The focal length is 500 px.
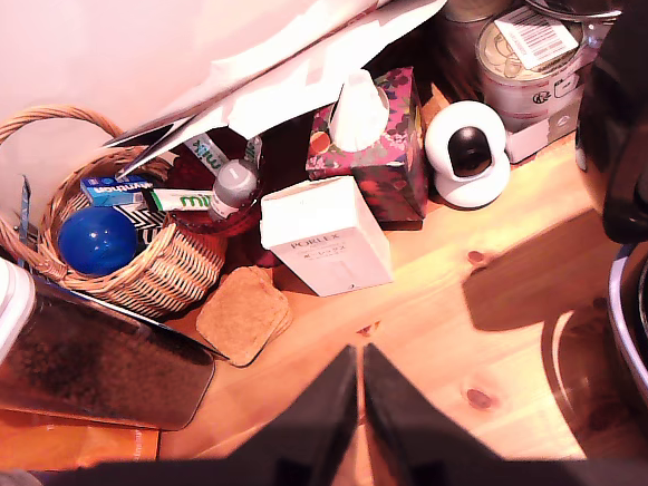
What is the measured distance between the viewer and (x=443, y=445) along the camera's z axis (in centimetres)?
8.1

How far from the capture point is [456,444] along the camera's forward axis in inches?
3.22

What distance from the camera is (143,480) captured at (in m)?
0.06

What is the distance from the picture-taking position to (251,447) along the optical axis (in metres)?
0.08

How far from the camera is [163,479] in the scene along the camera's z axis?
0.06m

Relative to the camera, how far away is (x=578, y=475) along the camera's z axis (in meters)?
0.05

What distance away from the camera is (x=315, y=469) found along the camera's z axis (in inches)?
3.02

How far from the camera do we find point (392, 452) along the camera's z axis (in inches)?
3.42

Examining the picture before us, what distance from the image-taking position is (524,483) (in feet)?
0.17

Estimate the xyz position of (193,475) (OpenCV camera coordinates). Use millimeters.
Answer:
(-15, 26, 57)
